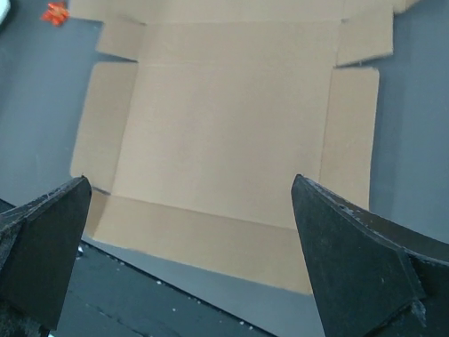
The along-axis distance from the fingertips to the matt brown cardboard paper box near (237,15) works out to 13 inches.
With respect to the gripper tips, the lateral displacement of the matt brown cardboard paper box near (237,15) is 2 inches right.
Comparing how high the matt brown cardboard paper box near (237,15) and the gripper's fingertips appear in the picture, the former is higher.
